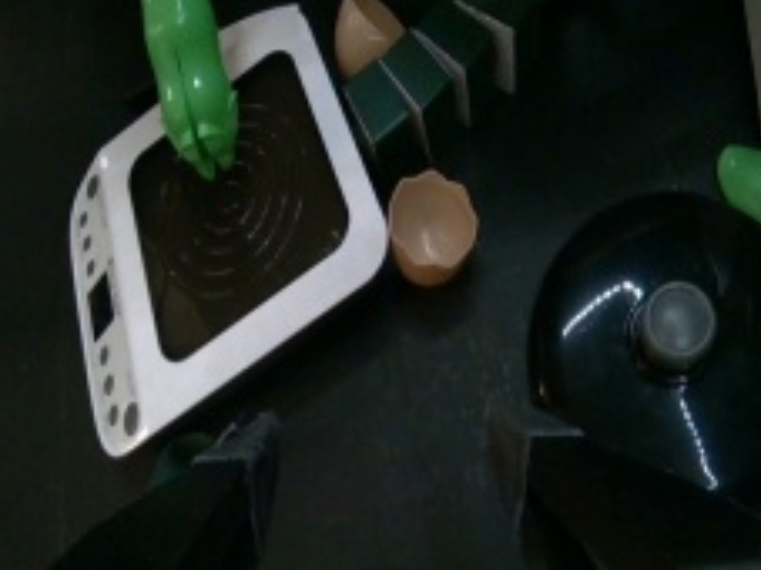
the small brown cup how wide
~4.2 cm
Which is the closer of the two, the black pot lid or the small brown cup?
the black pot lid
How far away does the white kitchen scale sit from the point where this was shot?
~28.7 cm
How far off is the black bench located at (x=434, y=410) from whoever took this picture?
~25.6 cm
